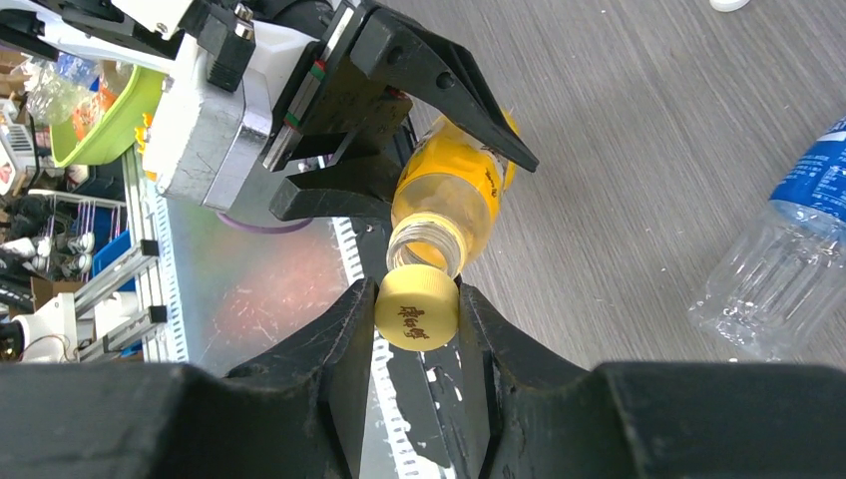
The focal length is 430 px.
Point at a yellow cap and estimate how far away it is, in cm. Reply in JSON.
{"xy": [418, 291], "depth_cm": 13.5}
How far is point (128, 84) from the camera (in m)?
0.706
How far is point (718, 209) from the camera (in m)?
0.332
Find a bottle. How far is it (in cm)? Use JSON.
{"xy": [773, 291], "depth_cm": 26.7}
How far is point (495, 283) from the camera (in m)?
0.420
